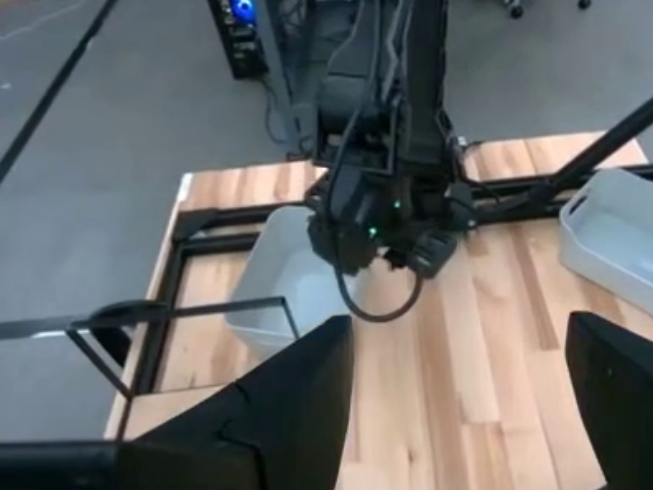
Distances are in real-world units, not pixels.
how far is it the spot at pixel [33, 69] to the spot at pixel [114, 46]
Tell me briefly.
About 0.45 m.
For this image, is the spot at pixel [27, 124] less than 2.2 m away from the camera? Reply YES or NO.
NO.
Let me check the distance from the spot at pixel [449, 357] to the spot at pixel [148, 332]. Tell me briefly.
roughly 0.38 m
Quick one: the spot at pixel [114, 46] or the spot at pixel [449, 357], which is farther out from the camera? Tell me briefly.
The spot at pixel [114, 46] is further away.
